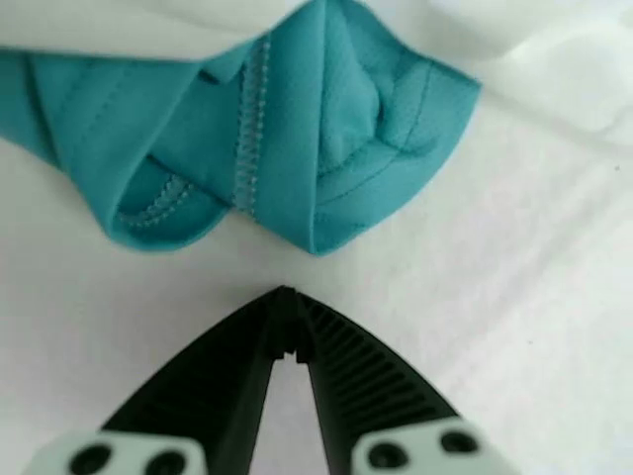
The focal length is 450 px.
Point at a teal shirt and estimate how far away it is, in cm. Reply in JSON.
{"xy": [336, 129], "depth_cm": 9.7}
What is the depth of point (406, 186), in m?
0.105
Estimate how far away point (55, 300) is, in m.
0.120
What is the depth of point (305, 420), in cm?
12.5
